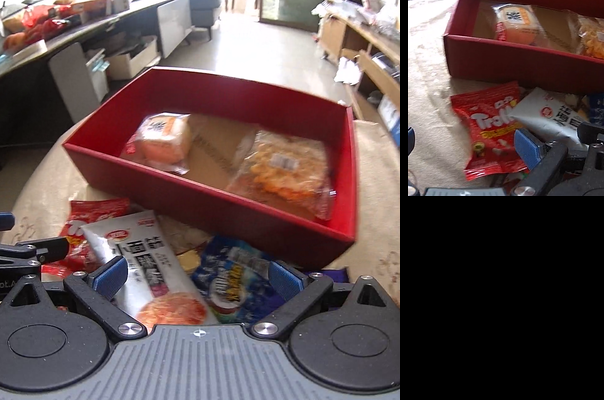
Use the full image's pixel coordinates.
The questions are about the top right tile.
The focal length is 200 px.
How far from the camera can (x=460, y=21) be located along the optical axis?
223 mm

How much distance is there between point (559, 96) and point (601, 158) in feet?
0.529

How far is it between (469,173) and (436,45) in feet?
0.571

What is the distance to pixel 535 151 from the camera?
10.9 cm

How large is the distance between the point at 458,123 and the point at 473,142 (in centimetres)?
4.0

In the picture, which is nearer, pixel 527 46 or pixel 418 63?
pixel 527 46

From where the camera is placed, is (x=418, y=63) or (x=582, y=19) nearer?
(x=418, y=63)

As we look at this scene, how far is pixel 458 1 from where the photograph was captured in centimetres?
20.6

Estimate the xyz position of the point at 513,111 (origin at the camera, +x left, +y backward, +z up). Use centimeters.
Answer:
(-0.7, -19.6, -1.3)

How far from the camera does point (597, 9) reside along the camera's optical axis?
319 millimetres

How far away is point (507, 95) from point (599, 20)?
212 millimetres

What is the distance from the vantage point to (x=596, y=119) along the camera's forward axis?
0.228 metres

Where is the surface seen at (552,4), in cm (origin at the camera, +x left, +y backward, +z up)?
(-8.6, -32.1, 15.8)

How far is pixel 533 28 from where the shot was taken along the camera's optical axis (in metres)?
0.236

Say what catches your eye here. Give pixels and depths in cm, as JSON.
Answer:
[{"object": "red box", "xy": [544, 69], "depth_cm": 21.1}, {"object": "desk", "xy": [408, 69], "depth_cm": 23.0}]

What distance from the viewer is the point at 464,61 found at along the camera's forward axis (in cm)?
20.7

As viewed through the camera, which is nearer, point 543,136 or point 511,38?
point 543,136

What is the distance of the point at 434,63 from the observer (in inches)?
9.47
